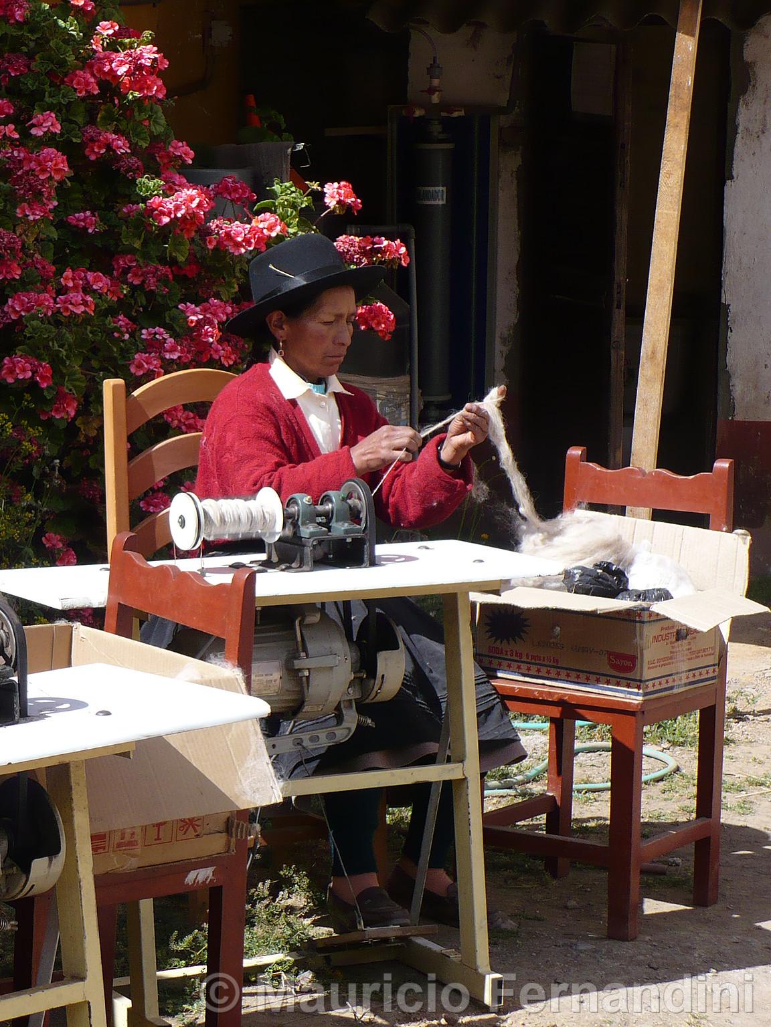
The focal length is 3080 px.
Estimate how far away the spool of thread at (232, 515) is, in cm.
747.3
